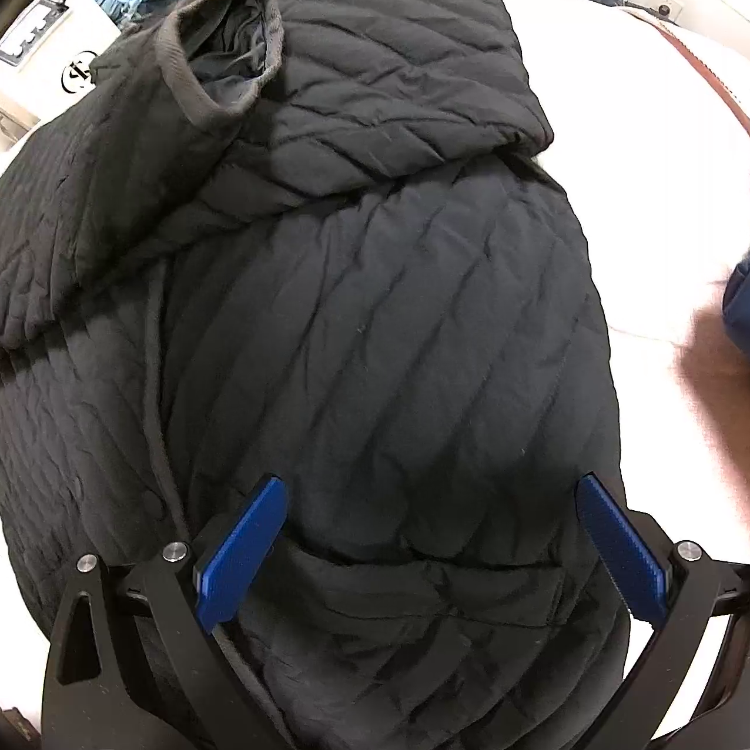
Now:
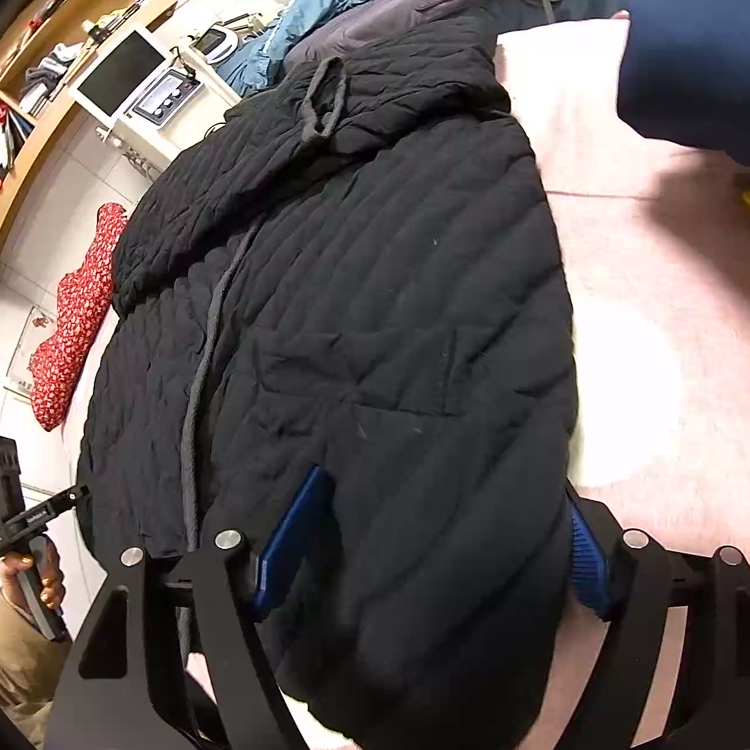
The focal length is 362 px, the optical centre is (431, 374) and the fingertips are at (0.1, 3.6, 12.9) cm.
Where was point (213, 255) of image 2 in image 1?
[100, 328]
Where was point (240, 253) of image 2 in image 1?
[153, 336]
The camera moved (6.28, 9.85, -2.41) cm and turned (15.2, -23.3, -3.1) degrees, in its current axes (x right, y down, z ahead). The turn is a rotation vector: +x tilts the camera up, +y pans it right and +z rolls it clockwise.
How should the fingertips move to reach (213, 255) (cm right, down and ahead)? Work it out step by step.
Same point in image 1: (100, 328)
Lens distortion: large, but it has little effect on this depth
With the camera's turn undone = (100, 328) rotated by (-15.2, 23.3, 3.1) degrees = (306, 415)
Shift in y = 415 - 255 = 160 px
Pixels from centre = 415 - 374 = 41 px
Depth = (focal length × move down - pixels from centre × move ahead) / shift = (362 × 9.85 - 41 × (-2.41)) / 160 = (3565.7 - (-98.81)) / 160 = 3664.51 / 160 = 22.9 cm
Right of the camera ≈ -16.7 cm
Down from the camera ≈ -9.1 cm
From the fingertips = (right, down, depth) - fingertips = (-16.7, -9.1, 22.9) - (0.1, 3.6, 12.9) = (-16.8, -12.7, 10.0) cm
Between the fingers? no
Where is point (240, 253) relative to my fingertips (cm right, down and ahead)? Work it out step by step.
Same point in image 1: (153, 336)
Lens distortion: large, but it has little effect on this depth
With the camera's turn undone = (153, 336) rotated by (-15.2, 23.3, 3.1) degrees = (339, 423)
Shift in y = 423 - 253 = 170 px
Pixels from centre = 423 - 374 = 49 px
Depth = (focal length × move down - pixels from centre × move ahead) / shift = (362 × 9.85 - 49 × (-2.41)) / 170 = (3565.7 - (-118.09)) / 170 = 3683.79 / 170 = 21.7 cm
Right of the camera ≈ -13.4 cm
Down from the camera ≈ -8.5 cm
From the fingertips = (right, down, depth) - fingertips = (-13.4, -8.5, 21.7) - (0.1, 3.6, 12.9) = (-13.5, -12.1, 8.8) cm
Between the fingers? no
